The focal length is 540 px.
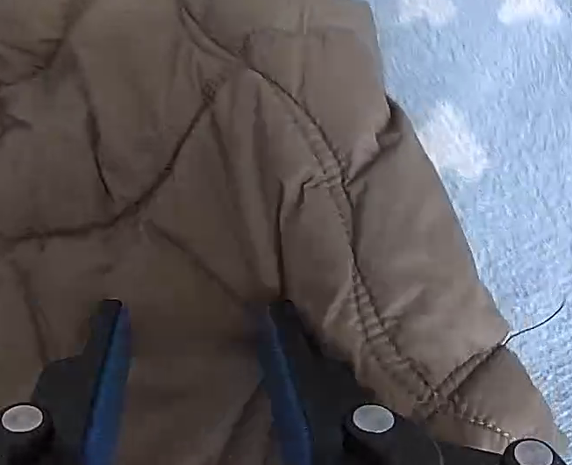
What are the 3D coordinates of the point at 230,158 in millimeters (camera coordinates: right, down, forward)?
(-14, -18, 130)

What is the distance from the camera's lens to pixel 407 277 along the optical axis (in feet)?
0.364

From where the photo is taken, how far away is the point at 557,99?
16.1 centimetres

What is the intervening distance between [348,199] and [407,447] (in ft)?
0.190

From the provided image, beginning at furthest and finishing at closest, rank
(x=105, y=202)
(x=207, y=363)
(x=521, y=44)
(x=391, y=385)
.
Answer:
1. (x=521, y=44)
2. (x=105, y=202)
3. (x=207, y=363)
4. (x=391, y=385)

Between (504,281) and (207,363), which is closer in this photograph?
(207,363)

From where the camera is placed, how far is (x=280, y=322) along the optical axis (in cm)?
11.2

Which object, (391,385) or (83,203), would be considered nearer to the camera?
(391,385)

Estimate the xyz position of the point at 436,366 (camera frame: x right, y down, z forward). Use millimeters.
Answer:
(32, 28, 106)

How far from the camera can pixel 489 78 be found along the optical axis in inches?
6.89

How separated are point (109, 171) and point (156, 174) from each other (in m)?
0.016

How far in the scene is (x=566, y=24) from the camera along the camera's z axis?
0.543 ft

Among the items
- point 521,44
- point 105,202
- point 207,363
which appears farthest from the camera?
point 521,44

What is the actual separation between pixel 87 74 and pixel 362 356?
0.387 ft

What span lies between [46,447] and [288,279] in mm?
65

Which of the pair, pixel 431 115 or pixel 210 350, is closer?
pixel 210 350

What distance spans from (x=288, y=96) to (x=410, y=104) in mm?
76

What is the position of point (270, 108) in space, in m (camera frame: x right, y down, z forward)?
(-0.003, -0.030, 0.126)

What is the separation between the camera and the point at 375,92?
0.419 ft

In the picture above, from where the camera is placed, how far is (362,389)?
0.308 ft

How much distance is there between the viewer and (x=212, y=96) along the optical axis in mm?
139

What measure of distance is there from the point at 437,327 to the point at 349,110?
5.4 cm

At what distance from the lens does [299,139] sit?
123 mm
